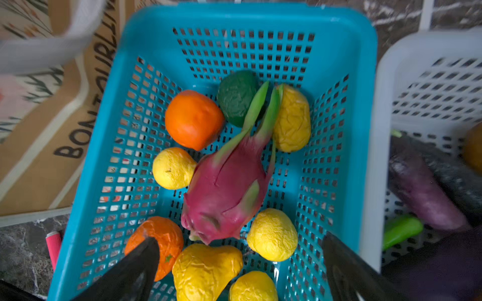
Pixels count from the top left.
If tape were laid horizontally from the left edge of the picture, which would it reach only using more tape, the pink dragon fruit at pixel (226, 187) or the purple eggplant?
The purple eggplant.

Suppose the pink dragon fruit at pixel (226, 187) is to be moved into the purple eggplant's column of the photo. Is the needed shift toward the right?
Yes.

